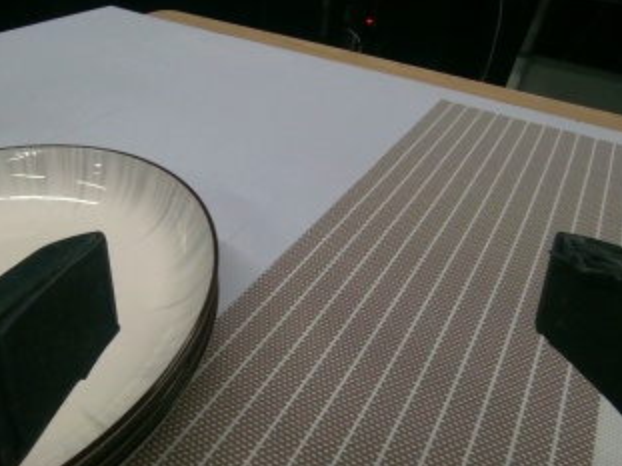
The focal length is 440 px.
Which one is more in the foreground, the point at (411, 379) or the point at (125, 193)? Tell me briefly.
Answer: The point at (411, 379), I think.
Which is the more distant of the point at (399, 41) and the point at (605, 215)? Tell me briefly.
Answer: The point at (399, 41), I'd say.
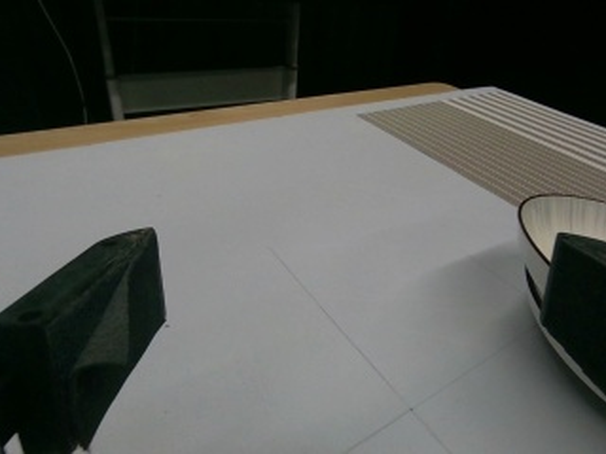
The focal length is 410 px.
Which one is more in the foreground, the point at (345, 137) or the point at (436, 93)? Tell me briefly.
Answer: The point at (345, 137), I think.
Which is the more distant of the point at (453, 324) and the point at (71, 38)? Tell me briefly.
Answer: The point at (71, 38), I'd say.
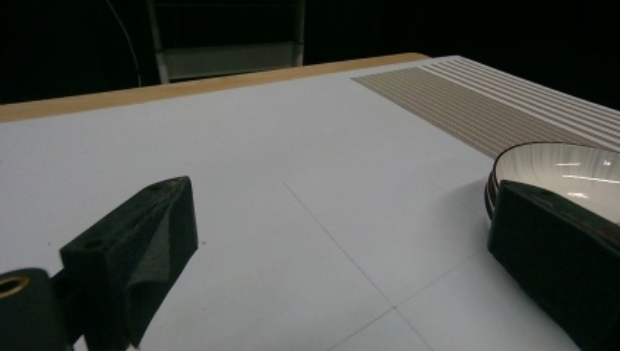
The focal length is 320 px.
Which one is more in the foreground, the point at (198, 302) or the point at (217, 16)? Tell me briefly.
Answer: The point at (198, 302), I think.
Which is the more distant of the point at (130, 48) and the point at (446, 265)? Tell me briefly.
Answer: The point at (130, 48), I'd say.
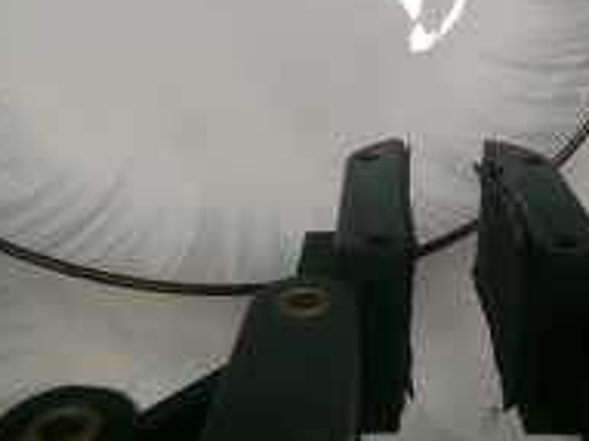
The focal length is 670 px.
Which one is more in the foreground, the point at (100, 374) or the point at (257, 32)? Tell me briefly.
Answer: The point at (100, 374), I think.
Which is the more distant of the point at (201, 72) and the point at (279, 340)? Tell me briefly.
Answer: The point at (201, 72), I'd say.
